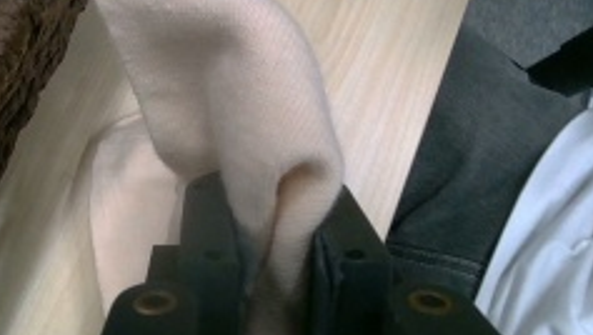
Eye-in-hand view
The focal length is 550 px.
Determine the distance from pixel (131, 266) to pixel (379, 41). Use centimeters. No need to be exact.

17

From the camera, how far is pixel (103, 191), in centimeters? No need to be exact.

21

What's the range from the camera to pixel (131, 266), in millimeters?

200

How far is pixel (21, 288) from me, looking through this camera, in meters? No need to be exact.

0.20

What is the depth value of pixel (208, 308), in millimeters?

78

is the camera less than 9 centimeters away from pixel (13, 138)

No.

